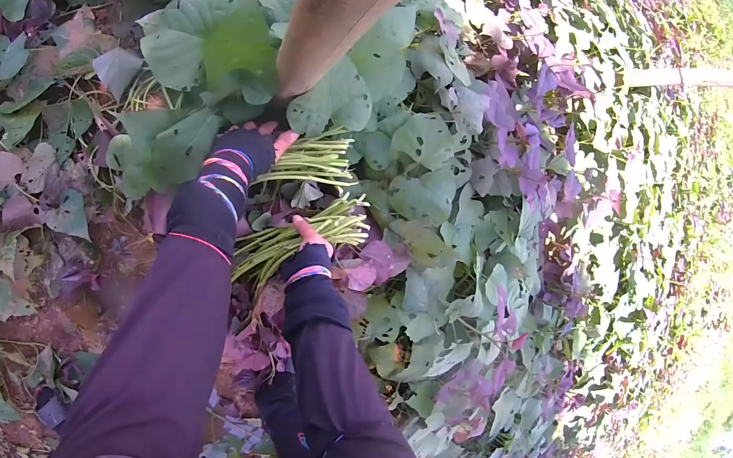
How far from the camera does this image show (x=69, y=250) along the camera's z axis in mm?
527

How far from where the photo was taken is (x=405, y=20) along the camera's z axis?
16.33 inches

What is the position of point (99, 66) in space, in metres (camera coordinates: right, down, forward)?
(-0.478, -0.330, 0.443)

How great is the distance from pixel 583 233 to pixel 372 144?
2.671 feet

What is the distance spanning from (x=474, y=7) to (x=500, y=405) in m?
1.034

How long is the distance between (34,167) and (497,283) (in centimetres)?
98.9

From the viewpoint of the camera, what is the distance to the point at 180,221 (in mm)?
299

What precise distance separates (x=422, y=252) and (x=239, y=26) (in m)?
0.448

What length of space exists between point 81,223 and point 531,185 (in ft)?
3.046

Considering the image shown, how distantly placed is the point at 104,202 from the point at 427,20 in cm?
74.8

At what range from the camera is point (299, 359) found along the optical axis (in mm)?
361

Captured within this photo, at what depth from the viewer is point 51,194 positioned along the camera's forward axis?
456 millimetres

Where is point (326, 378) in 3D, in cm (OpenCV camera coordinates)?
(-3.9, 15.6, 33.1)

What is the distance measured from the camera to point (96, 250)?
1.905 ft

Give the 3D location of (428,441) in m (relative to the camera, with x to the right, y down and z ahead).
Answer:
(0.142, 0.425, 0.592)

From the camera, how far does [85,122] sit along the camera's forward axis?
1.596ft

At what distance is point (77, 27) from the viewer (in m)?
0.386

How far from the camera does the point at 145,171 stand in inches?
16.38
